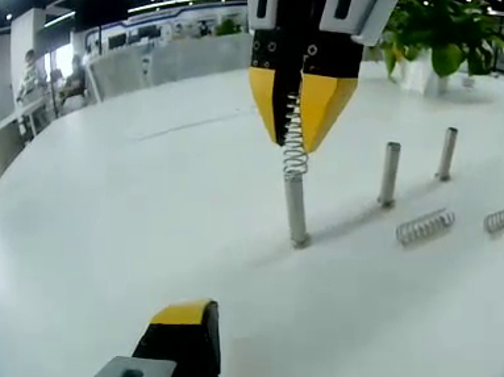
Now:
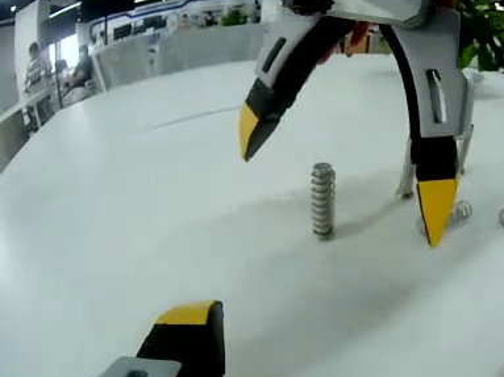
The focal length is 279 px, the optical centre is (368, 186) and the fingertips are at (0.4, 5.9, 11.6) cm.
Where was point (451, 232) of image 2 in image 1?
[434, 240]
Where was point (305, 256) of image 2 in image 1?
[287, 265]
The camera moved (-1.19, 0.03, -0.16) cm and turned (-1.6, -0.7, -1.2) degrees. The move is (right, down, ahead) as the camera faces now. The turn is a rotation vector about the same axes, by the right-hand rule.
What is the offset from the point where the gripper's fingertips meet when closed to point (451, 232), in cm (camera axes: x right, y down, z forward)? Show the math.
Same point in image 1: (434, 240)
Lens distortion: too large to triangulate
Estimated depth ~ 22.3 cm
Right of the camera ~ 6.9 cm
Down from the camera ~ 3.8 cm
From the fingertips = (right, down, depth) - fingertips = (6.9, 3.8, 22.3) - (0.4, 5.9, 11.6) = (6.5, -2.1, 10.7) cm
Would closing now pinch that exact spot? no
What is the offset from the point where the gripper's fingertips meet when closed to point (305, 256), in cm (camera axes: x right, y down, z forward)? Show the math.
Same point in image 1: (287, 265)
Lens distortion: too large to triangulate
Estimated depth ~ 18.9 cm
Right of the camera ~ -4.4 cm
Down from the camera ~ 5.0 cm
From the fingertips = (right, down, depth) - fingertips = (-4.4, 5.0, 18.9) - (0.4, 5.9, 11.6) = (-4.8, -0.9, 7.3) cm
Would closing now pinch that exact spot? no
